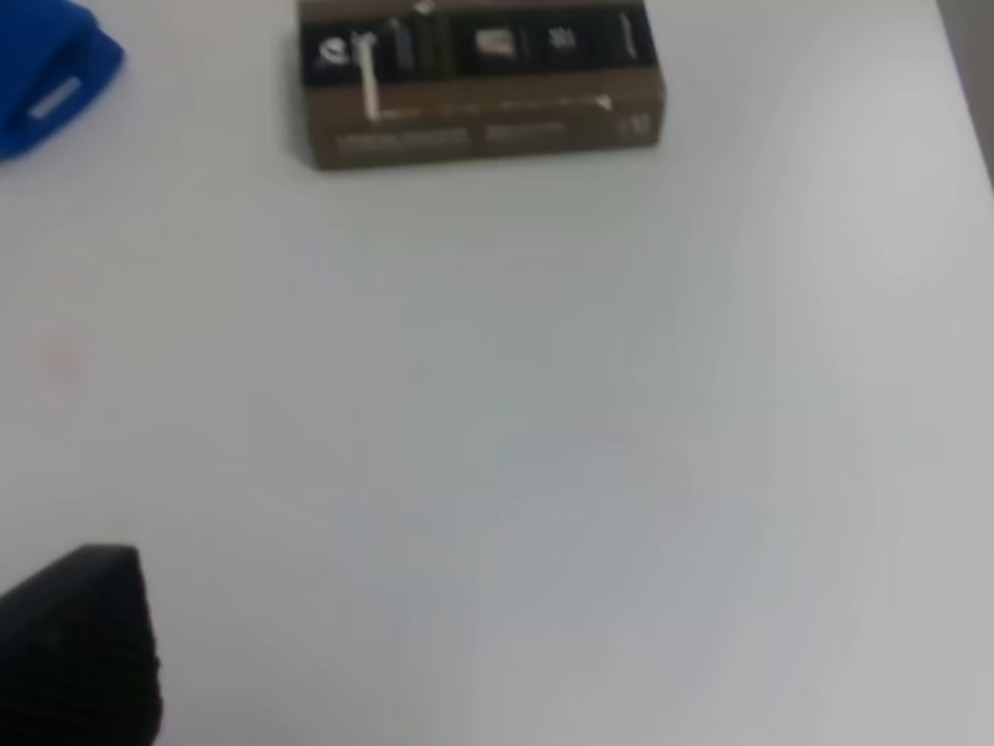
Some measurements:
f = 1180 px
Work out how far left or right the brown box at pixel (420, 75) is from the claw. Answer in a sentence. I need to move sideways to line up with the brown box at pixel (420, 75), and the move is 8.4 cm to the left.
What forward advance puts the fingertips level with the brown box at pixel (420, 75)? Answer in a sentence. Along the tool axis, the brown box at pixel (420, 75) sits beyond the tool tip by 38.6 cm.
